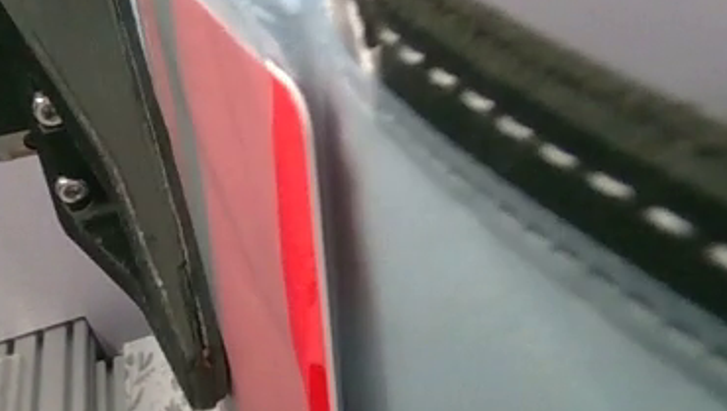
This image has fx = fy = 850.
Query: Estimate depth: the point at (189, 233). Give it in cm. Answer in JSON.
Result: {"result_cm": 12.3}
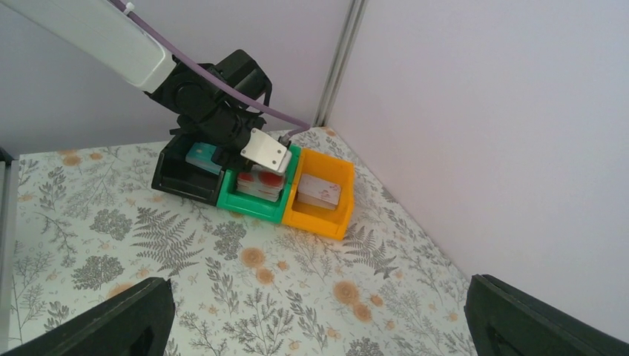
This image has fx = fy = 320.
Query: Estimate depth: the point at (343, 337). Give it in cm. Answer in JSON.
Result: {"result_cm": 49.0}
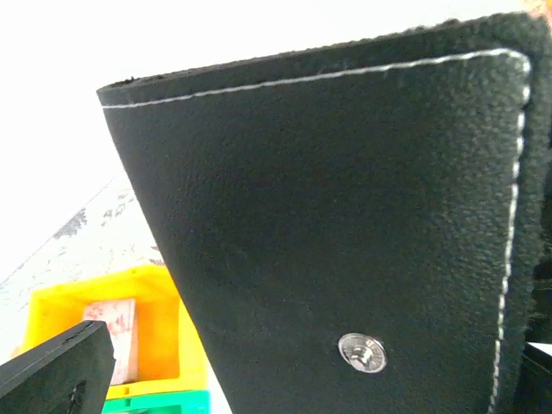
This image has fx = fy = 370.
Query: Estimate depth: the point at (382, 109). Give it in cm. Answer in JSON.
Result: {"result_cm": 4.8}
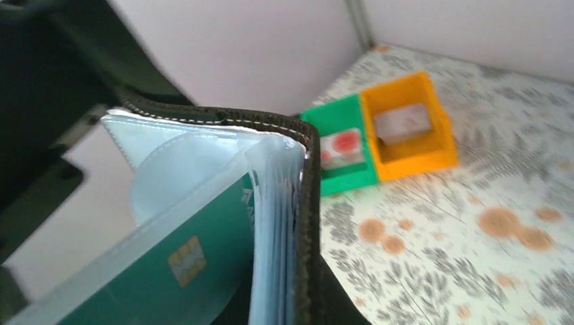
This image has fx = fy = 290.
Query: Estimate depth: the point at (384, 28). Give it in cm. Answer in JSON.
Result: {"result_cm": 70.5}
